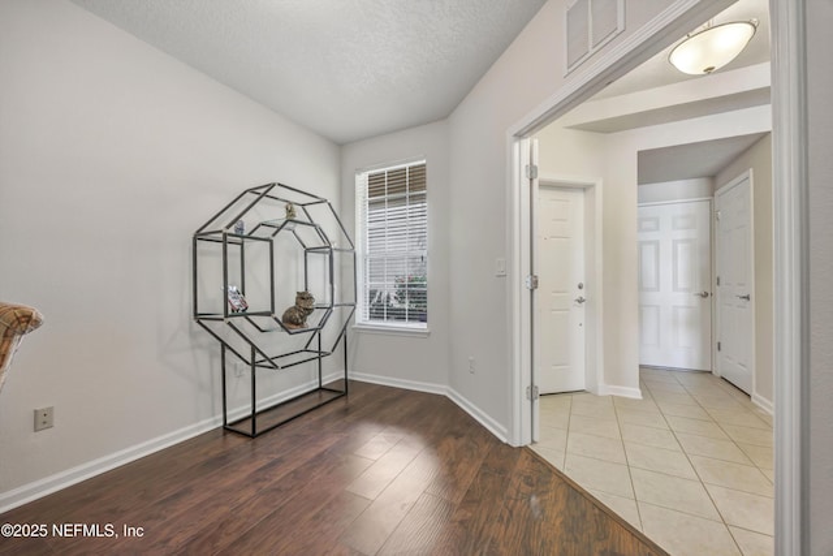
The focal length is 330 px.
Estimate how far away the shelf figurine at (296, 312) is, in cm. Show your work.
Endpoints: (311, 293), (287, 328)
True size ≈ 34.1 cm
Apparent size = sqrt((311 - 287)^2 + (328 - 293)^2) = 42 px
Distance = focal length * true size / apparent size = 330 * 34.1 / 42 = 267.9 cm
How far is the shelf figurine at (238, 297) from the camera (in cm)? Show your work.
Endpoints: (235, 285), (235, 313)
True size ≈ 19.1 cm
Apparent size = 313 - 285 = 28 px
Distance = focal length * true size / apparent size = 330 * 19.1 / 28 = 225.1 cm
